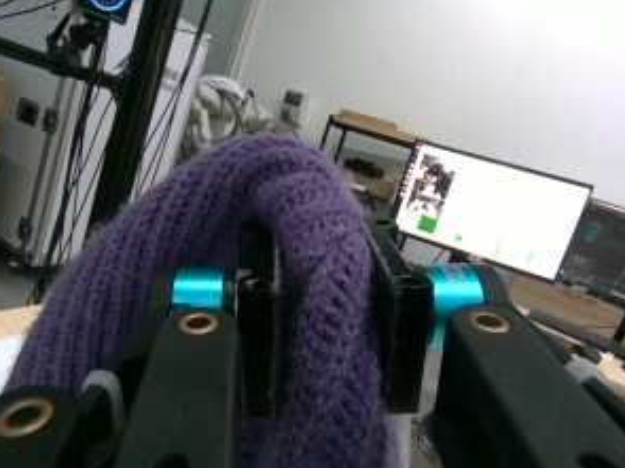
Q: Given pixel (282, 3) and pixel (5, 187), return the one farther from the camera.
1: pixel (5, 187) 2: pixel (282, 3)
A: 2
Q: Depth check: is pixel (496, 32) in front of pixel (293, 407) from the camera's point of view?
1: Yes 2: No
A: 2
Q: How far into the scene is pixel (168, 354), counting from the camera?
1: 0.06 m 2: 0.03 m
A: 1
